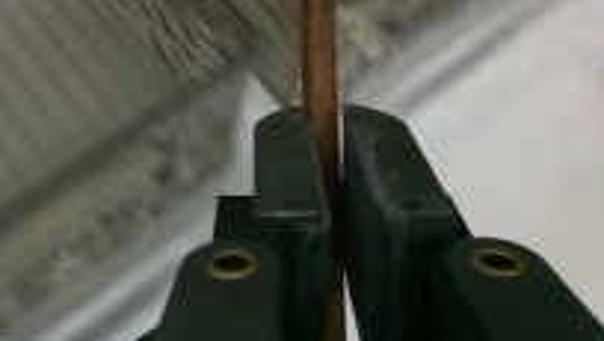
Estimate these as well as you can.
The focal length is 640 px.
- How far is point (152, 176) to point (164, 81)? Use cm. Round it. Write numbers in words.
- seven centimetres
- What's the camera depth reading for point (552, 253)? Use cm. Round it. Write numbers in words.
- twenty-five centimetres
- Which sits in front relative to the camera, point (312, 280) or point (510, 176)?
- point (312, 280)
- Could you estimate how far point (421, 90) is from the camera? Use cm. Round it. Write numbers in words.
- twenty-seven centimetres
- Looking at this photo, what's the depth of point (152, 176)? Use cm. Round it. Write numbers in words.
- nineteen centimetres
